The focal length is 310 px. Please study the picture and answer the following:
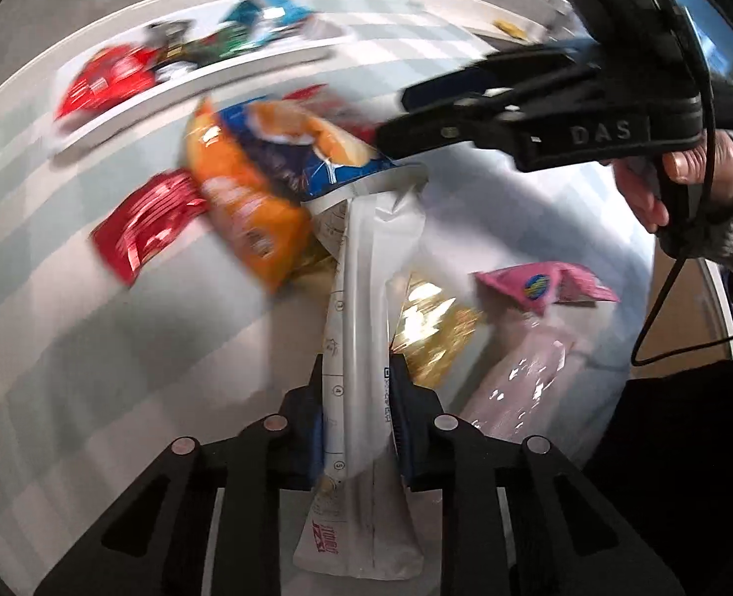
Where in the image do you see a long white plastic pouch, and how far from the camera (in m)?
[363,286], 0.103 m

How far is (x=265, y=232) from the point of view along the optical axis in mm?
138

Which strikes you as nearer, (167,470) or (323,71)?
(167,470)

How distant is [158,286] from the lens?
13.2cm

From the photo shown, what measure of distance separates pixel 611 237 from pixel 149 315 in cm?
40.6

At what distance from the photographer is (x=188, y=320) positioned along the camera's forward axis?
0.431 feet

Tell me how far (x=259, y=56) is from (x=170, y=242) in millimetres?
196

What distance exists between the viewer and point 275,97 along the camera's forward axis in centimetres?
19.9

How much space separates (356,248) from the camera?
11.1 cm

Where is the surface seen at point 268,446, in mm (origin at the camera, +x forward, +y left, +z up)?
(67, 24, -37)

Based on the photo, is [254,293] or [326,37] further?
[326,37]

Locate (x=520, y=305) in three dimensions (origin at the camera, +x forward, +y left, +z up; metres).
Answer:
(0.177, -0.096, -0.005)

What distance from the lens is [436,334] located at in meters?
0.15

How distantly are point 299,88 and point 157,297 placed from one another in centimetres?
19.4

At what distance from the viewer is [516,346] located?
0.531 ft

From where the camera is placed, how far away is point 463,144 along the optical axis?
0.763 ft

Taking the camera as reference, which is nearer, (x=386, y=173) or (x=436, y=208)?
(x=386, y=173)
